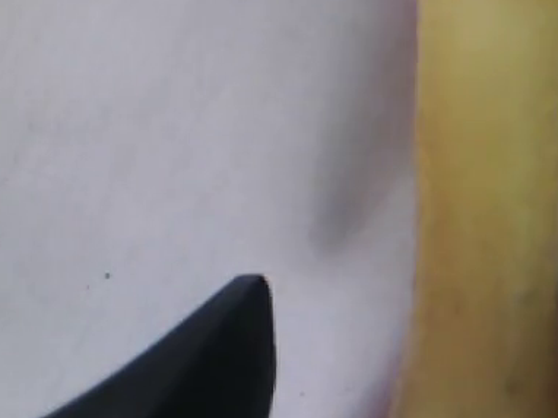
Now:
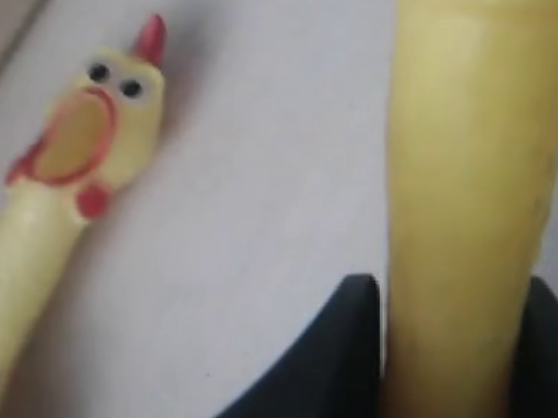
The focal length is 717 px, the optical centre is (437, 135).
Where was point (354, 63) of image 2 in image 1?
out of view
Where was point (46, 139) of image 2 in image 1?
out of view
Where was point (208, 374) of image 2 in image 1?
[118, 275]
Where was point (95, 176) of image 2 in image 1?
out of view
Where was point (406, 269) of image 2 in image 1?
moved
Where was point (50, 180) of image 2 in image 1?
out of view
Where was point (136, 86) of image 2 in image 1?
out of view
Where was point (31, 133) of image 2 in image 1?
out of view
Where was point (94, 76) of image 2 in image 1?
out of view
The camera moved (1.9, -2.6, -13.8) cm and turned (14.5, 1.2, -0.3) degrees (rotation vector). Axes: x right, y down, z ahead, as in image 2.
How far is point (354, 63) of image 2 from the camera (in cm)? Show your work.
In image 1: out of view, so can't triangulate
Depth ≈ 29.7 cm
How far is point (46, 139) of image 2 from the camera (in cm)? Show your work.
In image 1: out of view, so can't triangulate
Depth ≈ 23.5 cm
